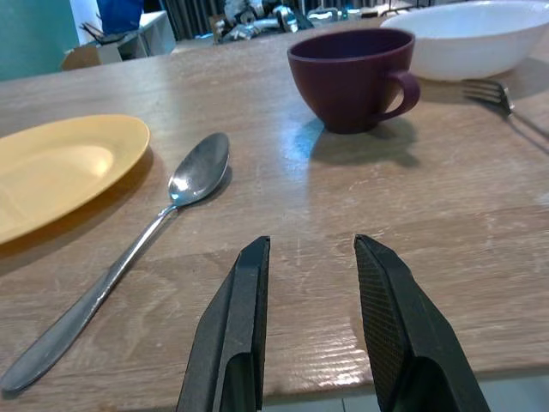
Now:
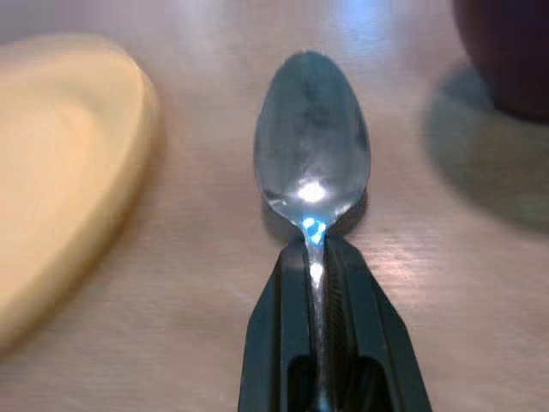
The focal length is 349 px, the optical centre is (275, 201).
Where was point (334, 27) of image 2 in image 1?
[244, 107]
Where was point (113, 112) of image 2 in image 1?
[129, 138]
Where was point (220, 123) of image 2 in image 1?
[186, 141]
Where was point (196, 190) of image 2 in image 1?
[175, 161]
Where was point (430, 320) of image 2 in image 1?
[271, 181]
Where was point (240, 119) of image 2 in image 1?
[196, 139]
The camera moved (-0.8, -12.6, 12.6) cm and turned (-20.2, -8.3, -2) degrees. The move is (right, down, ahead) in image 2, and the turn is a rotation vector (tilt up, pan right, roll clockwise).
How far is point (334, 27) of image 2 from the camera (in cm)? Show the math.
Match in image 1: (244, 107)
Lens distortion: small
Corrected for the turn = (244, 107) rotated by (20.2, 8.3, 2) degrees = (301, -46)
Shift in y = -46 - 27 = -73 px
Pixels from centre = -46 - 201 = -247 px
Depth = (focal length * move down - pixels from centre * move ahead) / shift = (349 * (-12.6) - (-247) * 12.6) / (-73) = (-4397.4 - (-3112.2)) / (-73) = -1285.2 / (-73) = 17.6 cm
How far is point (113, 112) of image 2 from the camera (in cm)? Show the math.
Match in image 1: (129, 138)
Lens distortion: small
Corrected for the turn = (129, 138) rotated by (20.2, 8.3, 2) degrees = (175, -2)
Shift in y = -2 - 112 = -114 px
Pixels from centre = -2 - 201 = -203 px
Depth = (focal length * move down - pixels from centre * move ahead) / shift = (349 * (-12.6) - (-203) * 12.6) / (-114) = (-4397.4 - (-2557.8)) / (-114) = -1839.6 / (-114) = 16.1 cm
